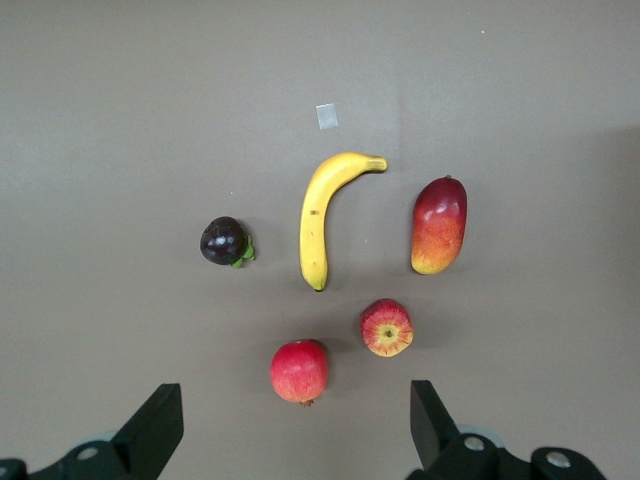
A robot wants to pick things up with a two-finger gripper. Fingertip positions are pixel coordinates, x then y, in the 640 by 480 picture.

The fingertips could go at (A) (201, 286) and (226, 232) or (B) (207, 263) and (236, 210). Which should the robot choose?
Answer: B

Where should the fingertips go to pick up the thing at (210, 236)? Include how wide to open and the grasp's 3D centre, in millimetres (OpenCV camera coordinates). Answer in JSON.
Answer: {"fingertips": [[216, 210], [243, 270]], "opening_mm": 86, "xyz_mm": [-122, -5, 511]}

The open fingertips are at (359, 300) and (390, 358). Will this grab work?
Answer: Yes

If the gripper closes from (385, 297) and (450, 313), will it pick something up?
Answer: No

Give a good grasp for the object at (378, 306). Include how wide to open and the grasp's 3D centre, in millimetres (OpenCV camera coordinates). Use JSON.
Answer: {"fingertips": [[354, 330], [418, 318]], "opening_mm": 84, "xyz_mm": [81, 104, 501]}

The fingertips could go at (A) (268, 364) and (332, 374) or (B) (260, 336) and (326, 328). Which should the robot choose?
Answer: A

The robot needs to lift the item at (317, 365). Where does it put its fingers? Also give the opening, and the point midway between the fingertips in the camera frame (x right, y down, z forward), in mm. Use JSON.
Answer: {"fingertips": [[268, 358], [332, 380]], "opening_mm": 90, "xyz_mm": [-30, 166, 514]}

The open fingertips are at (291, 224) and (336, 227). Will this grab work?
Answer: Yes

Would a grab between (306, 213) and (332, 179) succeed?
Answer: No

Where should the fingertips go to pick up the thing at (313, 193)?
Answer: [[296, 199], [335, 219]]

